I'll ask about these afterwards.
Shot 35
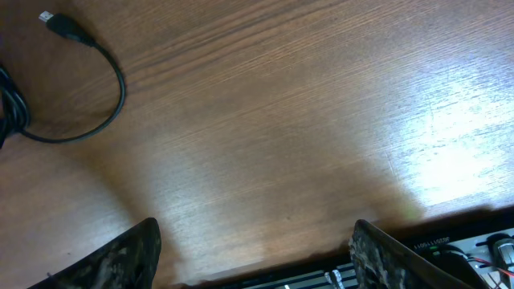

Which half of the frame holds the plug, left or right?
left
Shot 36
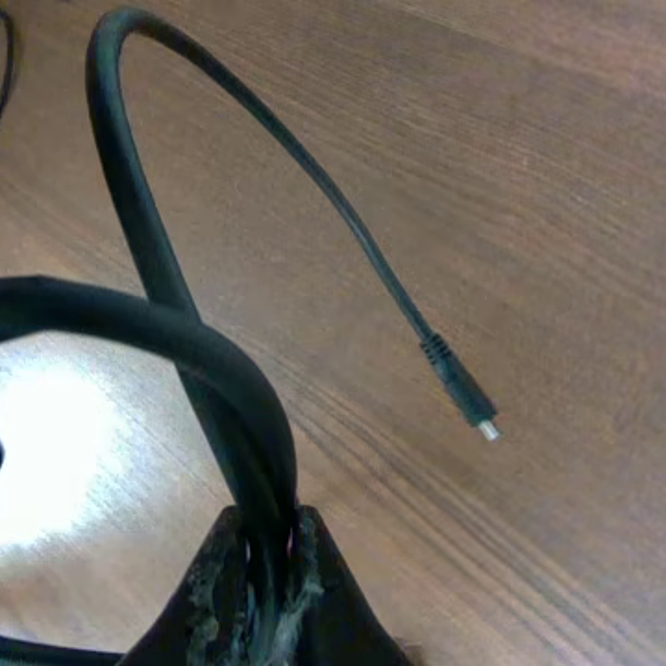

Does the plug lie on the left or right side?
right
